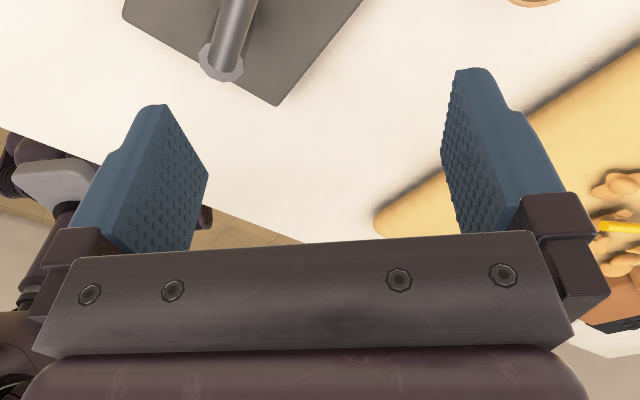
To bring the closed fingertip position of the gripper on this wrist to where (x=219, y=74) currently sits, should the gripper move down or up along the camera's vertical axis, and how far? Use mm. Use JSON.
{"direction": "up", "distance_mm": 77}

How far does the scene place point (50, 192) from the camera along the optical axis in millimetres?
872

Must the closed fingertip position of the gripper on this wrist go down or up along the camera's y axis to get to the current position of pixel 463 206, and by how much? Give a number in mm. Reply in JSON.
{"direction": "down", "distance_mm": 28}

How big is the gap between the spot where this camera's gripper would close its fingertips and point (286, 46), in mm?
268

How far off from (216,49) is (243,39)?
0.021m

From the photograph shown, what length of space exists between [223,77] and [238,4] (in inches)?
2.67

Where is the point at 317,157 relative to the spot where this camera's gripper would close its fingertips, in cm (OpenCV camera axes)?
(-0.1, -4.0, 41.1)

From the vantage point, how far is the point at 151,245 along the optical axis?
0.105 metres

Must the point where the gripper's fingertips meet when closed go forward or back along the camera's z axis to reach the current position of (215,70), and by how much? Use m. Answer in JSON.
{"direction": "forward", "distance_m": 0.153}

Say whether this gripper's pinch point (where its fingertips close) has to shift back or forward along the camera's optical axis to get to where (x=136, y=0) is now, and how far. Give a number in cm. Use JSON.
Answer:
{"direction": "forward", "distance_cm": 19.7}

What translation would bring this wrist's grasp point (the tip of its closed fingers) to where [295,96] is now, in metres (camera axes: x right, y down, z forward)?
(-0.029, -0.108, 0.322)

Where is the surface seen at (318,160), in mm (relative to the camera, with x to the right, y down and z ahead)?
(-2, -62, 545)

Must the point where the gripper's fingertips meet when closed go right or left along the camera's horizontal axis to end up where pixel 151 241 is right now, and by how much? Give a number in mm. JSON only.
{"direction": "left", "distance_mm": 48}

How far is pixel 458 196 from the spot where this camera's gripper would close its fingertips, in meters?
0.056

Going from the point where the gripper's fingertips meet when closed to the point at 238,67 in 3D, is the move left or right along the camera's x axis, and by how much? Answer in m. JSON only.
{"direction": "left", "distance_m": 0.063}

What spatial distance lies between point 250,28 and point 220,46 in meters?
0.061

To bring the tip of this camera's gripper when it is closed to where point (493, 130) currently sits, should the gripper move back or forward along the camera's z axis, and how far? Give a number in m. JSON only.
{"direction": "back", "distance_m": 0.039}

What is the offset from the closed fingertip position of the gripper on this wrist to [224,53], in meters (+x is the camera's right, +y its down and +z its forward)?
(-0.068, -0.083, 0.130)

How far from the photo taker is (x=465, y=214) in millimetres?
108

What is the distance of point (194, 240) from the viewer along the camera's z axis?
2236 mm
